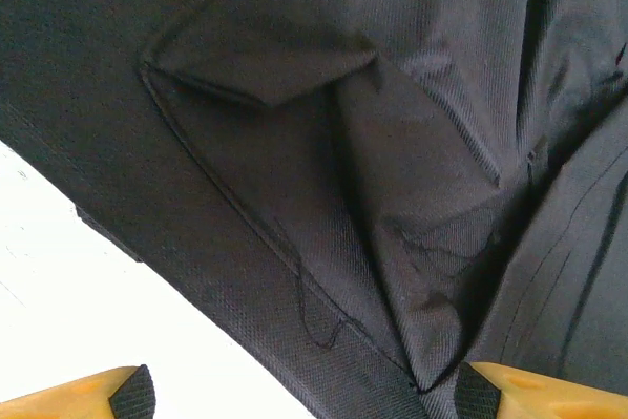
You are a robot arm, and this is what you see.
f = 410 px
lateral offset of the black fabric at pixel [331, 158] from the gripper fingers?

0.8 cm right

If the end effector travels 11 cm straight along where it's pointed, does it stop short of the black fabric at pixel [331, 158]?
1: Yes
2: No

2

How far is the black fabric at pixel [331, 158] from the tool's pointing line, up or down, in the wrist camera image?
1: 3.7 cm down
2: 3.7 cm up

2

